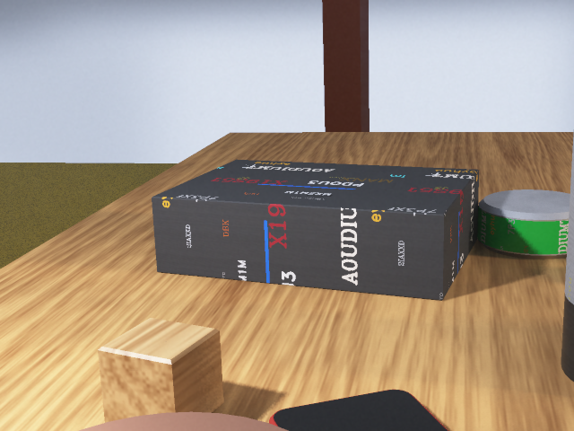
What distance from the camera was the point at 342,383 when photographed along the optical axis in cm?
41.7

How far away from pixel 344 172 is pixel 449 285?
0.466 ft

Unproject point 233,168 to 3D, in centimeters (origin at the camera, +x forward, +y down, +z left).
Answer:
(67.8, -3.9, 4.4)

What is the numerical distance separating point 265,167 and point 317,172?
50 millimetres

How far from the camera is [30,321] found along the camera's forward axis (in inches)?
20.27

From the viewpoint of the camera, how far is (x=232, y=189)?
602 millimetres

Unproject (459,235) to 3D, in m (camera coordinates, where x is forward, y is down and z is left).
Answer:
(0.572, 0.014, -0.121)

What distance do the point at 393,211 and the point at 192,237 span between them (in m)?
0.149

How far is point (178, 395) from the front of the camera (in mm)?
361

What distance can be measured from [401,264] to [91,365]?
8.08 inches

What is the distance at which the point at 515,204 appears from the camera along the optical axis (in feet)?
2.039

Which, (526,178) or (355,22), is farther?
(355,22)

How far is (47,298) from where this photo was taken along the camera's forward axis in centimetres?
55.5

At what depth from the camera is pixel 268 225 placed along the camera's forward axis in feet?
1.831

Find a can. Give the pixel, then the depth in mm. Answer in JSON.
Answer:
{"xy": [525, 224], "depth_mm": 595}

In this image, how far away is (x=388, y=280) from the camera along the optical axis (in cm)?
53.6

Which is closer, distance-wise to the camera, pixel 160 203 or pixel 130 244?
pixel 160 203

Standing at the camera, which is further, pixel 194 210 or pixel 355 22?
pixel 355 22
